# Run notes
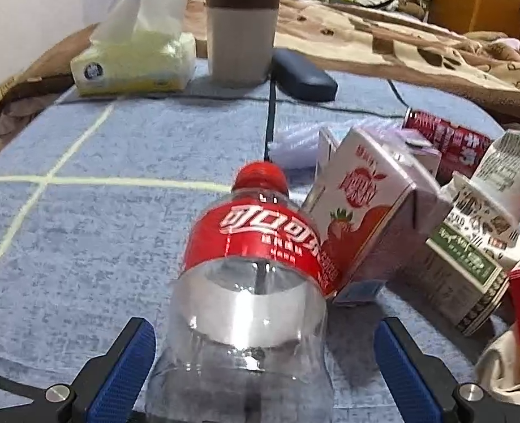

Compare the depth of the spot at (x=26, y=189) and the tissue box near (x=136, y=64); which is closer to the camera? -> the spot at (x=26, y=189)
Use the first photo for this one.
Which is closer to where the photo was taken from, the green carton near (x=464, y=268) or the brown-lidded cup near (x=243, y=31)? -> the green carton
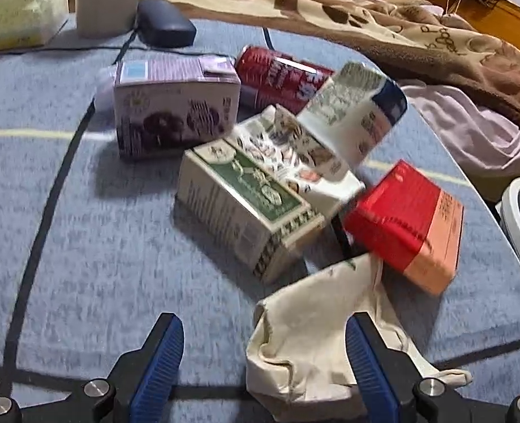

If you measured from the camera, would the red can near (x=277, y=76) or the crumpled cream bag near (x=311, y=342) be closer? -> the crumpled cream bag
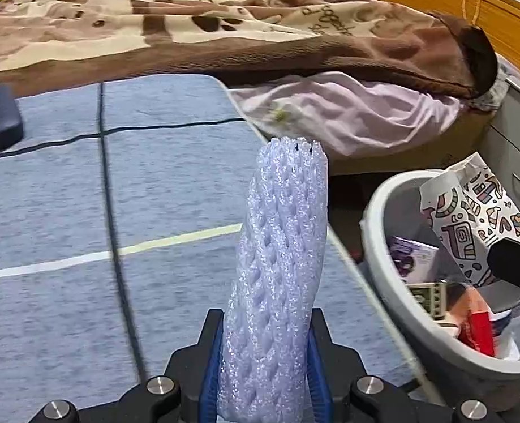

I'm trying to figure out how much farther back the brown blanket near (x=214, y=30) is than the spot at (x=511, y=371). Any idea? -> 63.6 centimetres
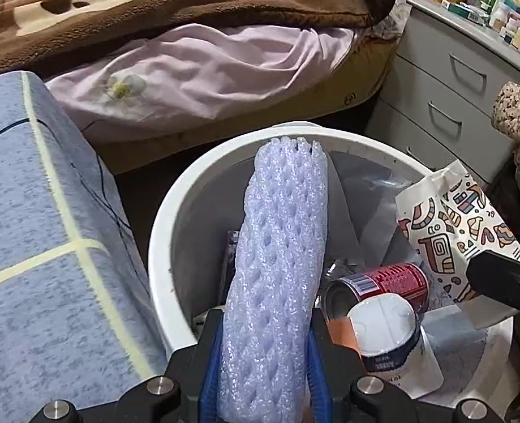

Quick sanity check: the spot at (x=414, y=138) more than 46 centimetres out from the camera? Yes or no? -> yes
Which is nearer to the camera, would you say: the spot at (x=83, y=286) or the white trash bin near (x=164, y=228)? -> the spot at (x=83, y=286)
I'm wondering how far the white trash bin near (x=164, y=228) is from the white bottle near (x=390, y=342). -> 14.4 centimetres
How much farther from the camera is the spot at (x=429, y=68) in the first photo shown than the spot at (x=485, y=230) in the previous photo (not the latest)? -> 62.6 centimetres
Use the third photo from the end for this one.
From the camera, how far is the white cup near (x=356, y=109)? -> 18.7 centimetres
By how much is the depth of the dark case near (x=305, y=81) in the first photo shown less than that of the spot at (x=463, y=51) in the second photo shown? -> 51.9 centimetres
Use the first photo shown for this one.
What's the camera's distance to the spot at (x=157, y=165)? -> 25.1 centimetres
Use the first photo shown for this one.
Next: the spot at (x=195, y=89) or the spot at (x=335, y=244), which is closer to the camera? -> the spot at (x=335, y=244)
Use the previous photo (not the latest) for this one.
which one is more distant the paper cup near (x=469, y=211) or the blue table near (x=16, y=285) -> the blue table
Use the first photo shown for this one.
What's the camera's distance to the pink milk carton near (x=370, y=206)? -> 14.0 centimetres
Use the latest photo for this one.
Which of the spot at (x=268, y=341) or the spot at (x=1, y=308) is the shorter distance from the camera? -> the spot at (x=268, y=341)
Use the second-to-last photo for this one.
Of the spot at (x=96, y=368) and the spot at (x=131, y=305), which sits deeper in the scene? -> the spot at (x=131, y=305)
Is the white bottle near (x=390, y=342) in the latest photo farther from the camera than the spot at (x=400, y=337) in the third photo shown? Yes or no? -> no
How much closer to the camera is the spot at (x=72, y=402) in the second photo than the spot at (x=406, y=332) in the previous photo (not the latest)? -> 16.7 centimetres
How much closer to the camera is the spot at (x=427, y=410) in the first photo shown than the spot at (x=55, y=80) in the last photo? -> 34.0 centimetres
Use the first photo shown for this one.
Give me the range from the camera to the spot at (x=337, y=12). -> 116.6 centimetres
